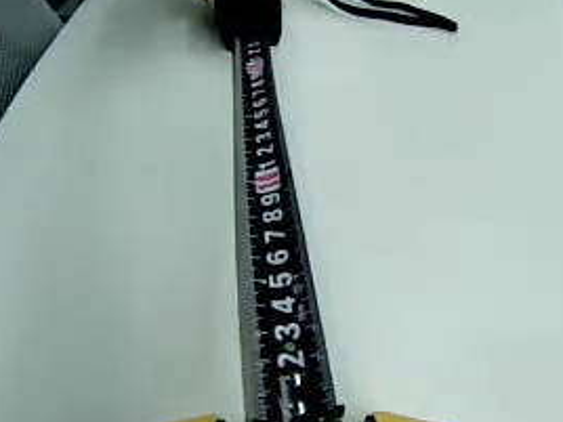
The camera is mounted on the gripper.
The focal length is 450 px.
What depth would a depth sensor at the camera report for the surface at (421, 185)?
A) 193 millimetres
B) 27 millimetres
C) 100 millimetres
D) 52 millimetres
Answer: A)
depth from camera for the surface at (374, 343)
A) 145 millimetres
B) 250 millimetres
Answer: A)
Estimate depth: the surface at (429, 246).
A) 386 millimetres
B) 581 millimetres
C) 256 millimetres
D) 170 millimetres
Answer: D)
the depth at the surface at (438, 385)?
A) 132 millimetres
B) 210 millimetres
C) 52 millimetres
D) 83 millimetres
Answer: A)
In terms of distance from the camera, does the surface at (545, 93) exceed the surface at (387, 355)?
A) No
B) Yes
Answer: B)
